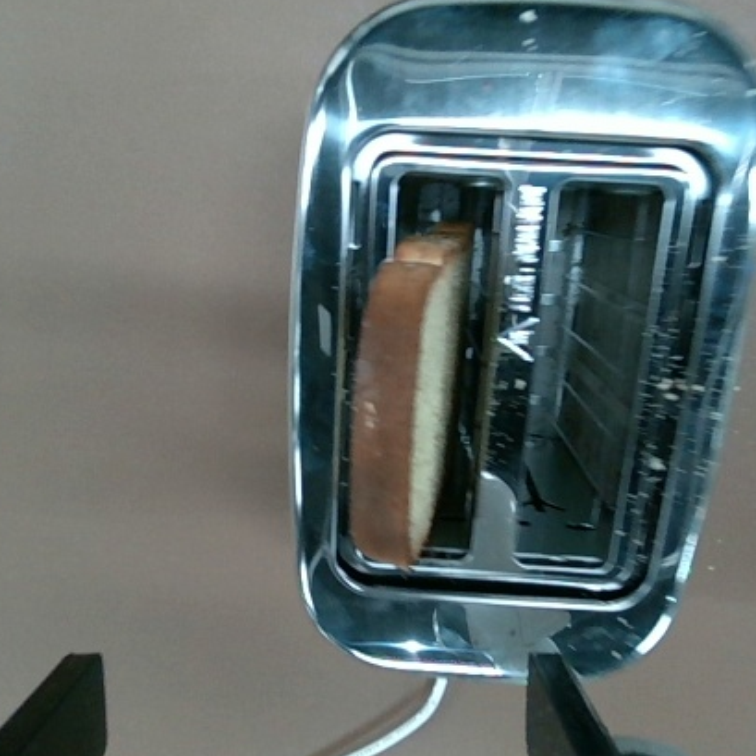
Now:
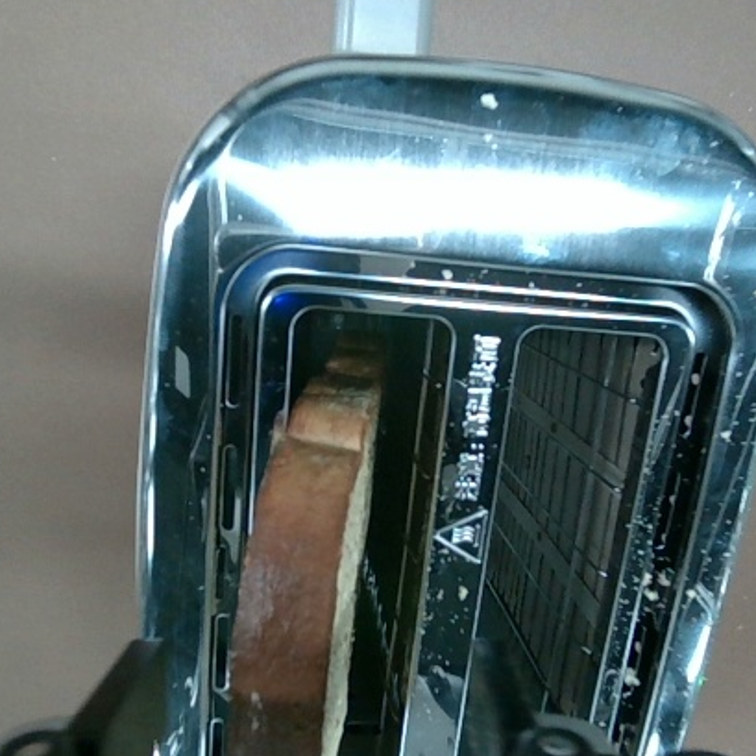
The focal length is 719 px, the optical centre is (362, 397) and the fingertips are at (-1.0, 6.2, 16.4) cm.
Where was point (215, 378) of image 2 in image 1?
[343, 226]
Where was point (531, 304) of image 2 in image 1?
[566, 164]
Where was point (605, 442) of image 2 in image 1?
[635, 285]
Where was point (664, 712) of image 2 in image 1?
[681, 486]
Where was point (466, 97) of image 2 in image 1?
[513, 14]
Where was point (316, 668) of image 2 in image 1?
[408, 385]
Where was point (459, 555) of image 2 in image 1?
[517, 354]
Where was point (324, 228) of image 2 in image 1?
[416, 115]
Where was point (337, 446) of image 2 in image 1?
[425, 262]
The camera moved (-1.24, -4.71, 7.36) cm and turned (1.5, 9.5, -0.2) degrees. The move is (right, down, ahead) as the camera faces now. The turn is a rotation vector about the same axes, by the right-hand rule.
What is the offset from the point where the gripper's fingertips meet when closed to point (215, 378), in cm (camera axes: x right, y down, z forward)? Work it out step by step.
In image 1: (343, 226)
Lens distortion: small
With the camera's turn undone = (343, 226) rotated by (-1.5, -9.5, 0.2) degrees = (223, 243)
Shift in y = 243 - 378 = -135 px
Pixels from centre = 243 - 397 = -154 px
Depth = (focal length × move down - pixels from centre × move ahead) / shift = (719 × (-4.71) - (-154) × 7.36) / (-135) = (-3386.49 - (-1133.44)) / (-135) = -2253.05 / (-135) = 16.7 cm
Right of the camera = (x - centre x) × depth / focal length = (215 - 362) × 16.7 / 719 = -3.4 cm
Down from the camera = (y - centre y) × depth / focal length = (378 - 397) × 16.7 / 719 = -0.4 cm
From the fingertips = (right, down, depth) - fingertips = (-3.4, -0.4, 16.7) - (-1.0, 6.2, 16.4) = (-2.4, -6.6, 0.3) cm
Would the fingertips close on that exact spot? no
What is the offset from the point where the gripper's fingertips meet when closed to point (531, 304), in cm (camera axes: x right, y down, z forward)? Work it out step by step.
In image 1: (566, 164)
Lens distortion: small
With the camera's turn undone = (566, 164) rotated by (-1.5, -9.5, 0.2) degrees = (442, 192)
Shift in y = 192 - 304 = -112 px
Pixels from centre = 192 - 397 = -205 px
Depth = (focal length × move down - pixels from centre × move ahead) / shift = (719 × (-4.71) - (-205) × 7.36) / (-112) = (-3386.49 - (-1508.8)) / (-112) = -1877.69 / (-112) = 16.8 cm
Right of the camera = (x - centre x) × depth / focal length = (531 - 362) × 16.8 / 719 = 3.9 cm
Down from the camera = (y - centre y) × depth / focal length = (304 - 397) × 16.8 / 719 = -2.2 cm
From the fingertips = (right, down, depth) - fingertips = (3.9, -2.2, 16.8) - (-1.0, 6.2, 16.4) = (4.9, -8.4, 0.4) cm
Would the fingertips close on that exact spot? no
